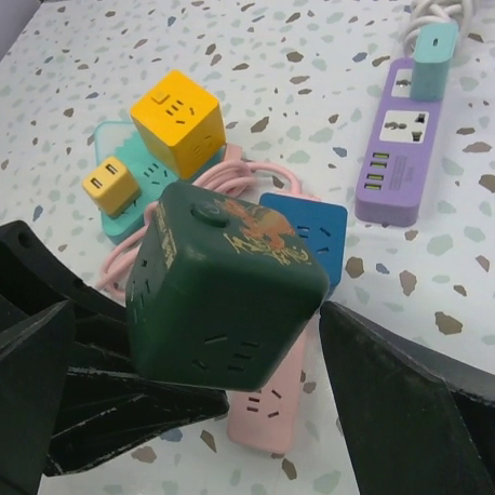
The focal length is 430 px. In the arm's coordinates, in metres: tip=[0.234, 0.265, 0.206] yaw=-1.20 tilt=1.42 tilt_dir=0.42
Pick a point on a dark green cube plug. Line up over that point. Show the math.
Dark green cube plug: pixel (226, 286)
Spot straight below the gripper: (195, 312)
Offset right in the picture ≈ 0.018 m
Offset up in the picture ≈ -0.005 m (measured in the arm's xy plane; from this camera angle, the point appears above the landing spot)
Picture right, in the arm's axes = (cos(yaw), sin(yaw)) = (cos(-1.20), sin(-1.20)) = (0.362, -0.932)
Picture up, in the arm's axes = (-sin(yaw), cos(yaw)) = (0.932, 0.362)
Move = offset right × picture right + offset up × picture up = 0.018 × (0.362, -0.932) + (-0.005) × (0.932, 0.362) = (0.002, -0.019) m
Target = tip + move = (0.234, 0.265) + (0.002, -0.019) = (0.236, 0.246) m
Distance to move = √(0.002² + (-0.019)²) = 0.019 m
Lined up to begin with (within 0.02 m)? 0.019 < 0.02, so yes
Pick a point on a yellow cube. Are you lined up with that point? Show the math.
Yellow cube: pixel (177, 117)
Spot straight below the gripper: (195, 312)
Offset right in the picture ≈ -0.053 m
Offset up in the picture ≈ 0.226 m
Picture right, in the arm's axes = (cos(yaw), sin(yaw)) = (cos(-1.20), sin(-1.20)) = (0.362, -0.932)
Picture up, in the arm's axes = (-sin(yaw), cos(yaw)) = (0.932, 0.362)
Move = offset right × picture right + offset up × picture up = -0.053 × (0.362, -0.932) + 0.226 × (0.932, 0.362) = (0.191, 0.131) m
Target = tip + move = (0.234, 0.265) + (0.191, 0.131) = (0.425, 0.396) m
Distance to move = √(0.191² + 0.131²) = 0.232 m
Lined up (within 0.02 m)? 0.232 ≥ 0.02, so no
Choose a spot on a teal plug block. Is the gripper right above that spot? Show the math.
Teal plug block: pixel (437, 38)
Spot straight below the gripper: (195, 312)
Offset right in the picture ≈ 0.157 m
Offset up in the picture ≈ 0.259 m
Picture right, in the arm's axes = (cos(yaw), sin(yaw)) = (cos(-1.20), sin(-1.20)) = (0.362, -0.932)
Picture up, in the arm's axes = (-sin(yaw), cos(yaw)) = (0.932, 0.362)
Move = offset right × picture right + offset up × picture up = 0.157 × (0.362, -0.932) + 0.259 × (0.932, 0.362) = (0.298, -0.053) m
Target = tip + move = (0.234, 0.265) + (0.298, -0.053) = (0.532, 0.212) m
Distance to move = √(0.298² + (-0.053)²) = 0.303 m
Lined up (within 0.02 m)? 0.303 ≥ 0.02, so no
